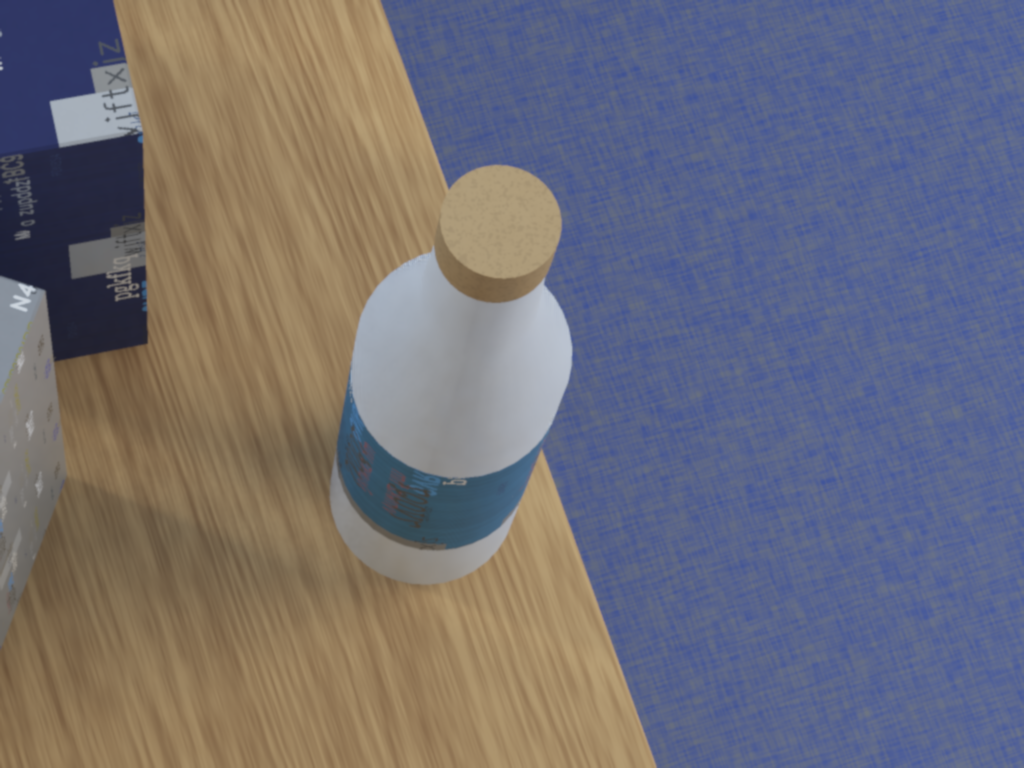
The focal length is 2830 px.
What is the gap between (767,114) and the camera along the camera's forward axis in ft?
5.828

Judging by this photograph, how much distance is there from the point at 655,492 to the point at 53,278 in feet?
2.880

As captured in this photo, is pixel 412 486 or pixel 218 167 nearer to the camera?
pixel 412 486

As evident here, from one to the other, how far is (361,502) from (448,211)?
17.9 cm

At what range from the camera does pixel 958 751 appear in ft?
5.429

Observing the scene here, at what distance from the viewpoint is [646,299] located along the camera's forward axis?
1726 mm

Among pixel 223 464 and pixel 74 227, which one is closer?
pixel 74 227

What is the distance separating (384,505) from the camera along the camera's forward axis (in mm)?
836

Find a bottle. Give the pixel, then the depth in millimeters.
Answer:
(453,385), 749 millimeters

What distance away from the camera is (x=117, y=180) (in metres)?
0.785

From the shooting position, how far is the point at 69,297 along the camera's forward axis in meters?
0.860

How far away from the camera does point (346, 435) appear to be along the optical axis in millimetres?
828

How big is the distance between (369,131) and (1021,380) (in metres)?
0.869

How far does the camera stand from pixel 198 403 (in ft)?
2.991

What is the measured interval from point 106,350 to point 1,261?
9.7 centimetres

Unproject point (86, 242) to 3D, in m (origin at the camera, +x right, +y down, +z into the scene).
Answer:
(-0.124, -0.041, 0.822)

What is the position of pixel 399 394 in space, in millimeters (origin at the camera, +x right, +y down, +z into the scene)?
(-30, 3, 762)

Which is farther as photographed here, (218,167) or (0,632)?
(218,167)
